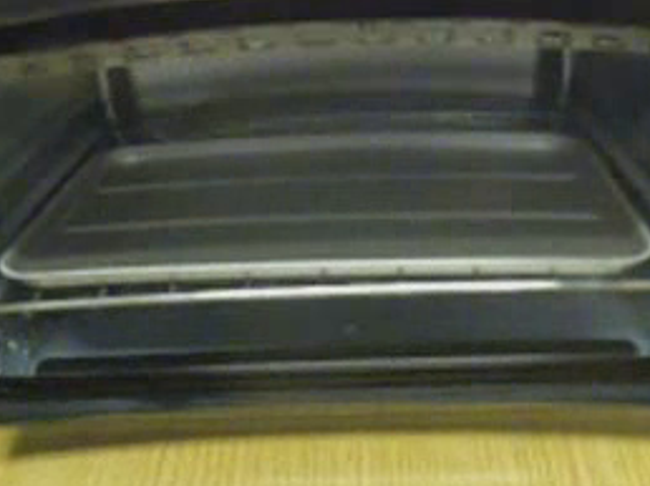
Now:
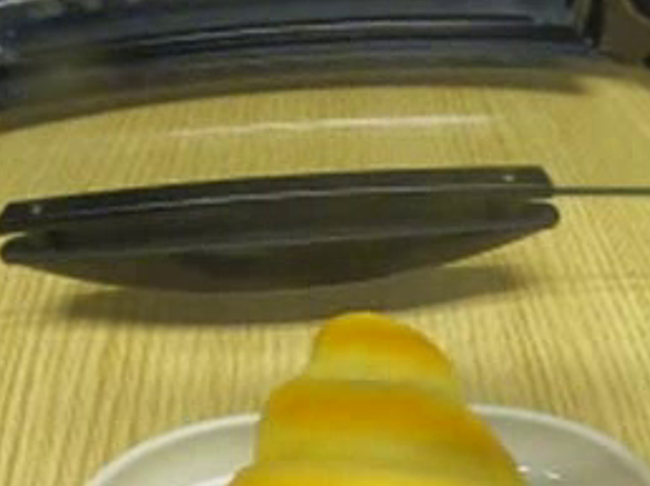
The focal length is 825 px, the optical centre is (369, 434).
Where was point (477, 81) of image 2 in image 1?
[567, 417]
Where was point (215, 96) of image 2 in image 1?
[267, 431]
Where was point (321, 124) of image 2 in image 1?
out of view
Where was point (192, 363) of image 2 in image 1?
out of view
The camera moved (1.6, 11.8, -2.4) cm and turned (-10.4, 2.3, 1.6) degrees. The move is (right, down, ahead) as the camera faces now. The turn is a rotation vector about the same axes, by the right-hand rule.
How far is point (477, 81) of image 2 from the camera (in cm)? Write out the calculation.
In image 1: (567, 417)
Lens distortion: too large to triangulate
Depth by eye ≈ 34.7 cm
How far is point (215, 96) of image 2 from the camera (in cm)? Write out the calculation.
In image 1: (267, 431)
Lens distortion: too large to triangulate
Depth by eye ≈ 34.2 cm
